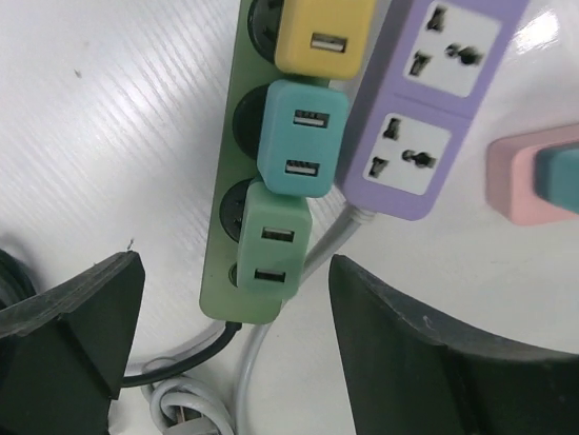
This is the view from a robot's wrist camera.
[request] If this image were projected onto a thin screen and watched from in front of the screen, would the green power strip appear to the right or left of the yellow plug at pixel (325, 16)?
[reply] Left
[request] Going sideways from the left border of the picture to the yellow plug at pixel (325, 16), would the path cross the green power strip's horizontal position?
[reply] Yes
